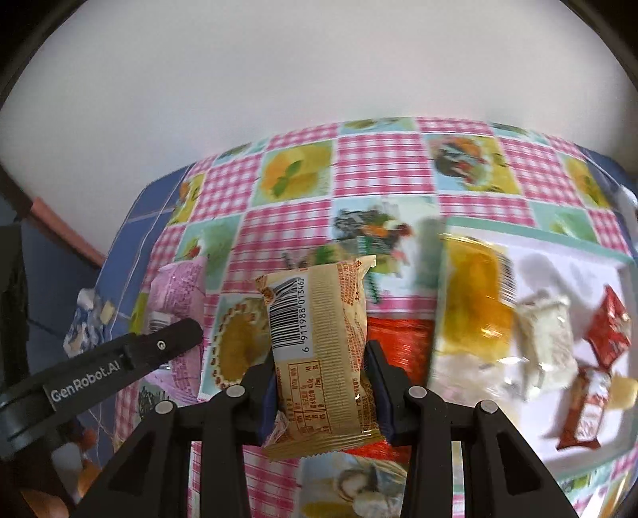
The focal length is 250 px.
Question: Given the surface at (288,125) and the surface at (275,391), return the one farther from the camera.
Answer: surface at (288,125)

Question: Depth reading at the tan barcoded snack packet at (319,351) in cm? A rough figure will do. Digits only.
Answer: 9

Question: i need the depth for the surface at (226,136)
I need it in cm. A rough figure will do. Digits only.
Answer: 40

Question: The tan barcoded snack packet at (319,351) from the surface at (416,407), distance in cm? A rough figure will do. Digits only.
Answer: 4

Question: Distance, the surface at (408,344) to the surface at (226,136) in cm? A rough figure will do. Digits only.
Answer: 48

